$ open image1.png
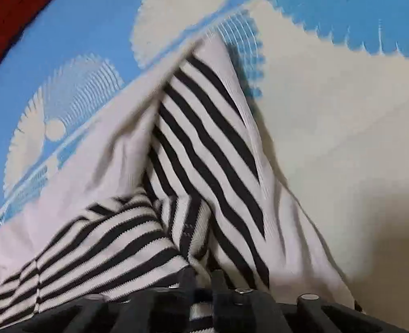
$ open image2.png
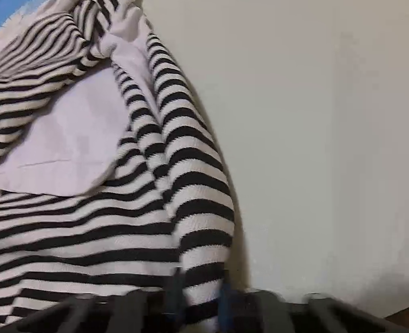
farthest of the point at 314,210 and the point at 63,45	The point at 63,45
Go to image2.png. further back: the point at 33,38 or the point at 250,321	The point at 33,38
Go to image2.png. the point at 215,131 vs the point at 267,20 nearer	The point at 215,131
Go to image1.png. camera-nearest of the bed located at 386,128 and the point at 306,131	The bed located at 386,128
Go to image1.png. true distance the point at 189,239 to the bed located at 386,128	15 centimeters
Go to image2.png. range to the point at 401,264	15 centimeters
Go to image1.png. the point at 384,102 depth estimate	18 centimeters
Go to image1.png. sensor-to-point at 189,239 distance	18 centimeters
